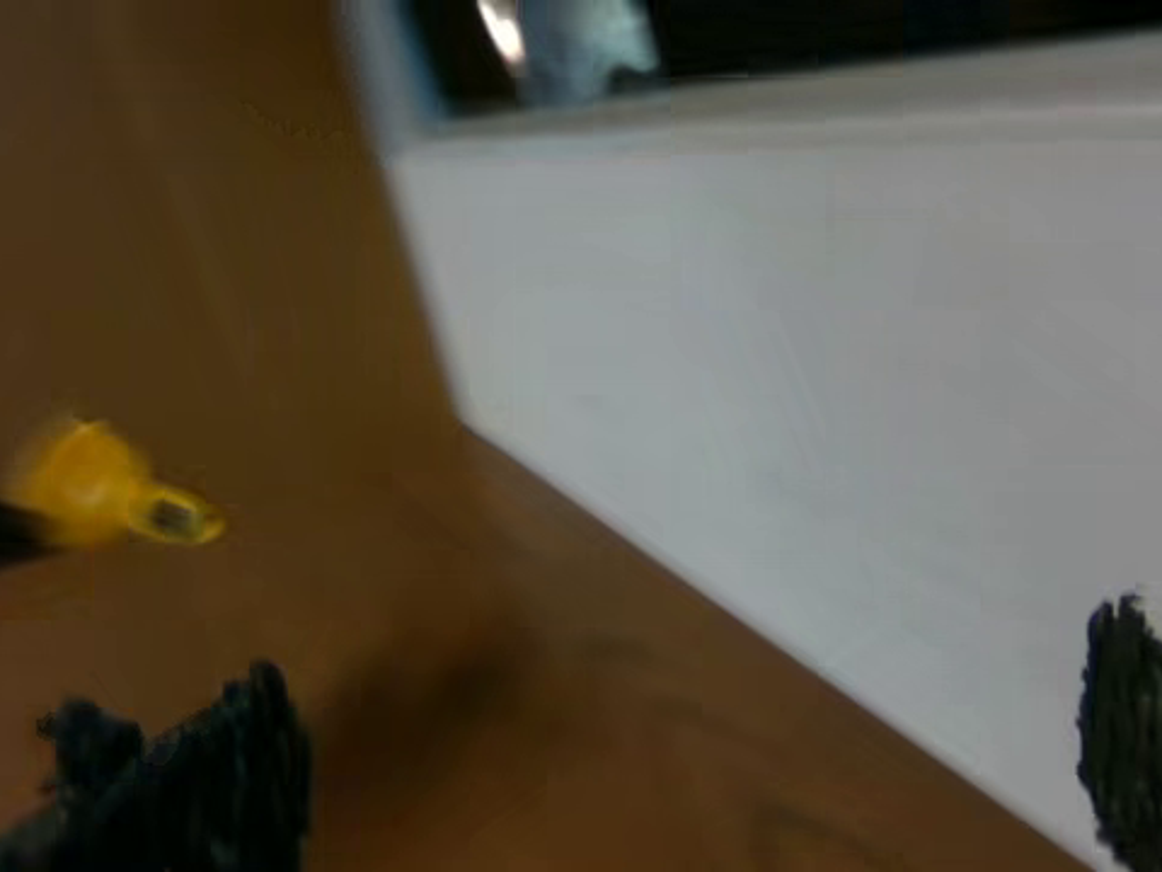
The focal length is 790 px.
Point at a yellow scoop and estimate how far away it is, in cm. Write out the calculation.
Location: (85, 485)
Opposite edges: (82, 545), (147, 461)
Apparent size = √((147 − 82)² + (545 − 461)²) = 106 px
Real size ≈ 5.3 cm
Depth = focal length × real size ÷ apparent size = 790 × 5.3 ÷ 106 = 39.5 cm
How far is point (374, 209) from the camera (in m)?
0.904
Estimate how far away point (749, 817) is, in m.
0.452
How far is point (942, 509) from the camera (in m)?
0.389
